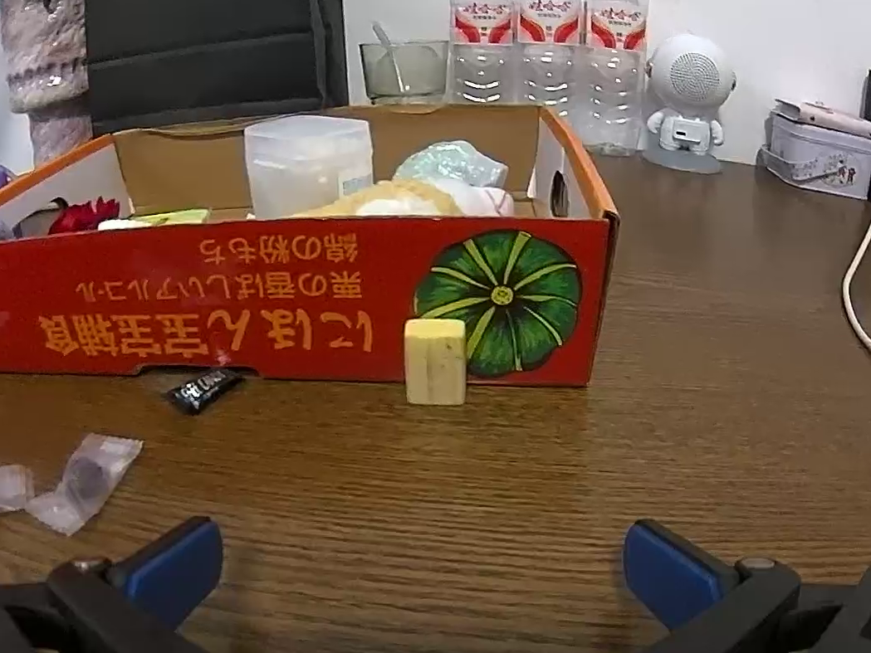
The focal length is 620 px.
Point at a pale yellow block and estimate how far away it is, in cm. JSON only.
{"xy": [433, 343], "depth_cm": 21.5}
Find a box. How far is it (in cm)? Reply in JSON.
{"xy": [817, 159], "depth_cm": 48.5}
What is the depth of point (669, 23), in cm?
51.3
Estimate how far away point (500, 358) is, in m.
0.230
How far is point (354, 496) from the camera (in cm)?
19.4
